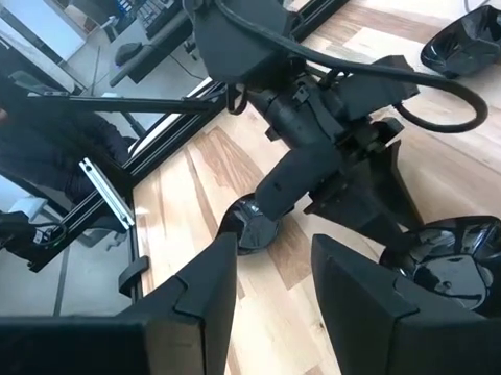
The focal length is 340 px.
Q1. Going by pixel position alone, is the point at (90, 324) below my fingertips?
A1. Yes.

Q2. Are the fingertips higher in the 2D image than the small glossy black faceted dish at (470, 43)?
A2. No.

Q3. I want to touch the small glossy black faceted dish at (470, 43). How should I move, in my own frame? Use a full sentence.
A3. In gripper coordinates, the offset from the fingertips to the small glossy black faceted dish at (470, 43) is 22.5 cm right, 7.5 cm up and 28.5 cm forward.

